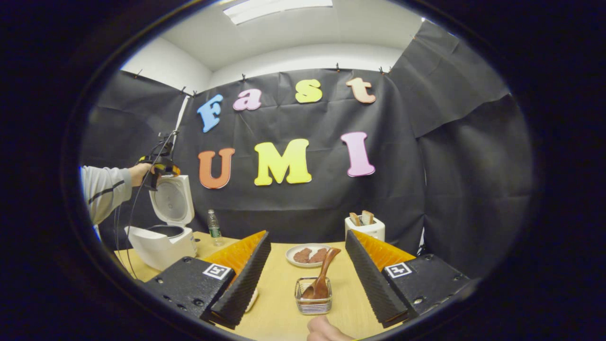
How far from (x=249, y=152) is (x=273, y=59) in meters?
1.290

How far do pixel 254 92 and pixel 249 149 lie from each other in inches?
21.27

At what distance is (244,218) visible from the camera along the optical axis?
91.8 cm

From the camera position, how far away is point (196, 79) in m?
1.039

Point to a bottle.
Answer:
(214,225)

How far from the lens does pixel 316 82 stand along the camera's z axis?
1.003 meters

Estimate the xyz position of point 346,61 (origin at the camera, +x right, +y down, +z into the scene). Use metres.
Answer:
(0.430, -1.306, 1.100)

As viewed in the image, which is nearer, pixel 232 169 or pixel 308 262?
pixel 308 262

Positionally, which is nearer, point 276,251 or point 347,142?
point 276,251

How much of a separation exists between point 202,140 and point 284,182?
2.453ft

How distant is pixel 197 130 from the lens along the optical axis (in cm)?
94.8

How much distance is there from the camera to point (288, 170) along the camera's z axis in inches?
37.38

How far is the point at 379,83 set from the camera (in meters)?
0.933

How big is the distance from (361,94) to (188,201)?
129.3cm

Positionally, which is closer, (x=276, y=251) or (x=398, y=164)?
(x=276, y=251)

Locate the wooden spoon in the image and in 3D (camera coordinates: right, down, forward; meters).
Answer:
[322,276], at (0.039, 0.259, 0.261)

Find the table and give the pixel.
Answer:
(279, 308)

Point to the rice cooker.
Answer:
(163,241)

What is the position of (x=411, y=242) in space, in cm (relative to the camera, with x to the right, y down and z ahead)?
(73.1, 53.4, 74.4)

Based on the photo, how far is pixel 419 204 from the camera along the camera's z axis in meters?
0.758

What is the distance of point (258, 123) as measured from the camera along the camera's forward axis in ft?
3.236

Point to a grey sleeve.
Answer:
[104, 189]

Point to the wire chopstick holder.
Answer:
[313, 298]
